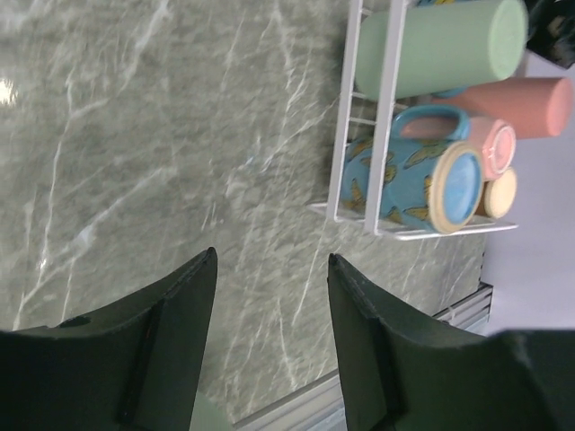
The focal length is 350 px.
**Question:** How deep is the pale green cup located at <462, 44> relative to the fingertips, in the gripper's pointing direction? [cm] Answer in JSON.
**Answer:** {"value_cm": 20.1}

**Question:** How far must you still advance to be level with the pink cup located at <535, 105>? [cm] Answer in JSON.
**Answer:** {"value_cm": 23.8}

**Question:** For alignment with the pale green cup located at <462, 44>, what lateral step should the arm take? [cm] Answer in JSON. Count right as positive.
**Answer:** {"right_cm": 14.2}

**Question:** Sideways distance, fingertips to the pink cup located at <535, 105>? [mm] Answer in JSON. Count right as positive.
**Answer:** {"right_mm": 259}

